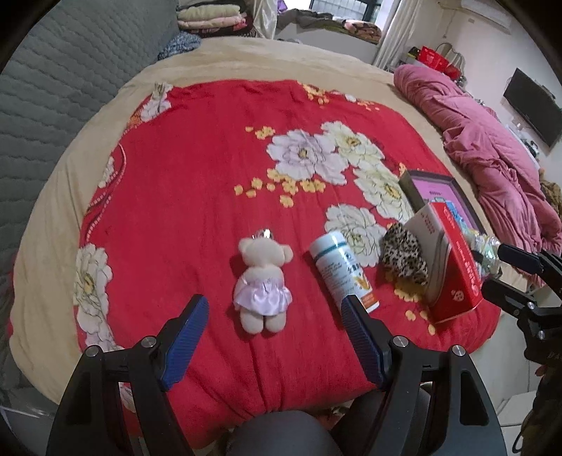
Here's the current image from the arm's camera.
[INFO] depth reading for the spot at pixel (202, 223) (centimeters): 28
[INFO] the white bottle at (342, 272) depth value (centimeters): 24
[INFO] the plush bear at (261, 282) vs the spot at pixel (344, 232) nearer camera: plush bear at (261, 282)
